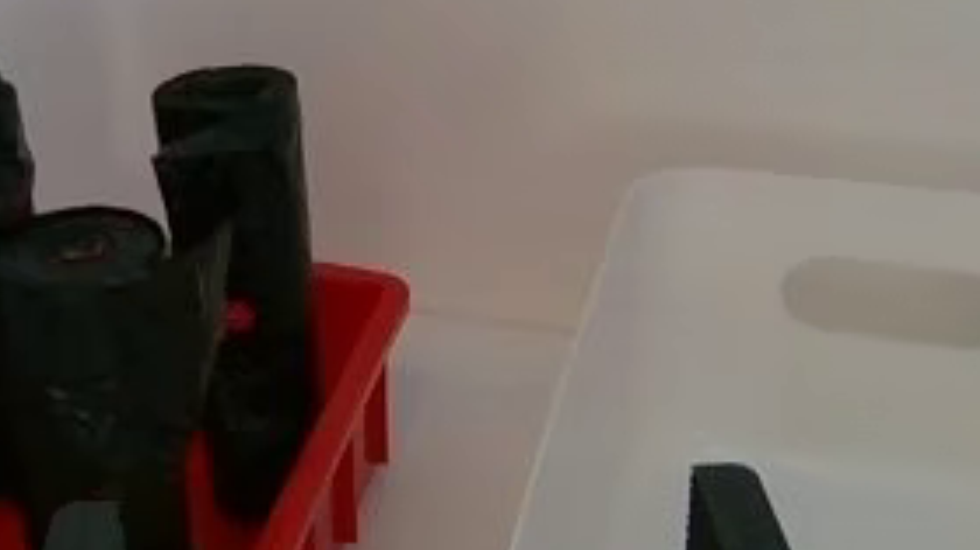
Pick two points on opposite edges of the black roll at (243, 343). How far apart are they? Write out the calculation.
True size ~ 16.0 cm
Edge pixels: (221, 67), (258, 518)
Size in pixels = sqrt((258 - 221)**2 + (518 - 67)**2) = 453 px
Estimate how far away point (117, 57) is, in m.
0.63
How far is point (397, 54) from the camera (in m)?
0.59
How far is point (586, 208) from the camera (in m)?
0.60
